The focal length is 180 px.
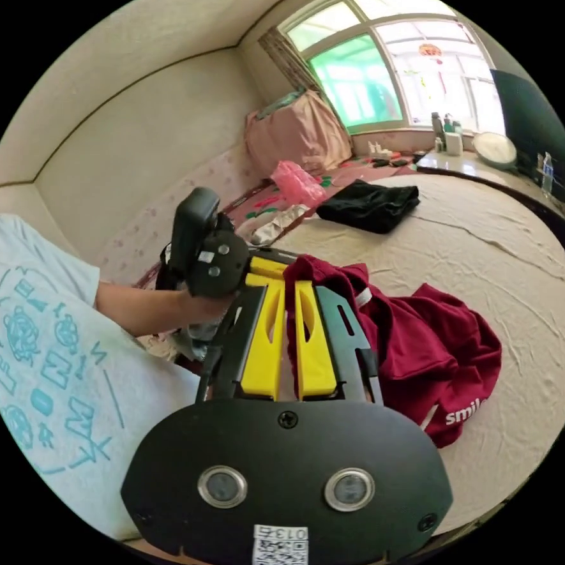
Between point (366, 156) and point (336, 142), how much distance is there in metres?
0.32

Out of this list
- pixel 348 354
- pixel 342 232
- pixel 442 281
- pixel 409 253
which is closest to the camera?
pixel 348 354

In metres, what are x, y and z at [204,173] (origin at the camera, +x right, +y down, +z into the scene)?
(-0.959, -1.329, 1.826)

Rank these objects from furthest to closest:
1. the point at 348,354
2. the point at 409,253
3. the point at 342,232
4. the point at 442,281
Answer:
the point at 342,232 → the point at 409,253 → the point at 442,281 → the point at 348,354

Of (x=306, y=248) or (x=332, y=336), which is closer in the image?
(x=332, y=336)

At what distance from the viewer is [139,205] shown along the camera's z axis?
5.219 feet

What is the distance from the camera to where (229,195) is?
2.09m

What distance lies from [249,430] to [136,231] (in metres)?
2.51

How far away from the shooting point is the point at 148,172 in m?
1.50

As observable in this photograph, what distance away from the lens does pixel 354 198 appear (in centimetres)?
61.5

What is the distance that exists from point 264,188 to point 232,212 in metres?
0.51

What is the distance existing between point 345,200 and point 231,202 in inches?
75.30

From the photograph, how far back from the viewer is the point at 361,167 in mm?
1163

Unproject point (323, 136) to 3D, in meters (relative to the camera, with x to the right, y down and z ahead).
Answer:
(0.382, -1.348, 1.289)

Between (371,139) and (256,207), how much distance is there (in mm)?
1282

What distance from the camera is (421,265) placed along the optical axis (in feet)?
1.20

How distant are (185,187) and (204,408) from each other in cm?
240.1

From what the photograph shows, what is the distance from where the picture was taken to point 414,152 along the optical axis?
0.97 m

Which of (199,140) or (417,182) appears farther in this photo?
(199,140)

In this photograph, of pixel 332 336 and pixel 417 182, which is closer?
pixel 332 336

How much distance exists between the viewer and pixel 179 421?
4.0 centimetres

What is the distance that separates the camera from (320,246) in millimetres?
577

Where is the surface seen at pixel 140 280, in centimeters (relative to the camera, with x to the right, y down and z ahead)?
(-189.1, -2.3, 191.6)
